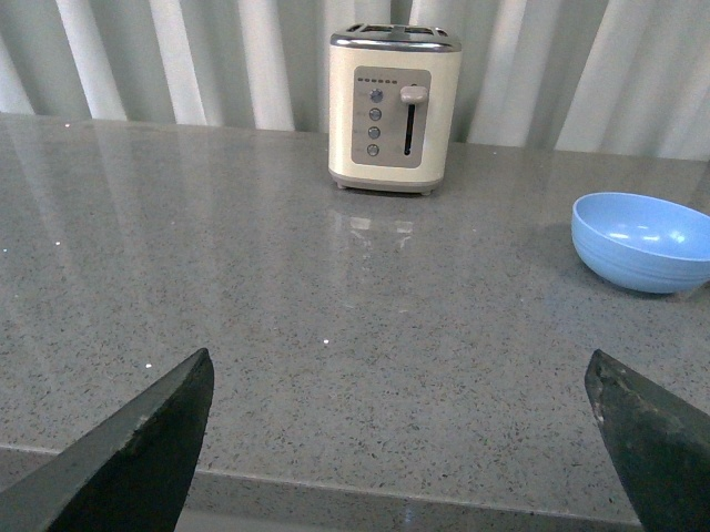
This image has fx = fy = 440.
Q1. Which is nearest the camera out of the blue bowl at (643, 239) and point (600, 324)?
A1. point (600, 324)

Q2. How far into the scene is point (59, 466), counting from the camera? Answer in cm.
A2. around 6 cm

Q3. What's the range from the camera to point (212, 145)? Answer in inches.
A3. around 30 in

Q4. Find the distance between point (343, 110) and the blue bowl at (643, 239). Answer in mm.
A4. around 354 mm

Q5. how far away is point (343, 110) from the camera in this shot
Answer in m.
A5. around 0.52 m

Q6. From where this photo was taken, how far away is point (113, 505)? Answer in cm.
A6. around 6 cm

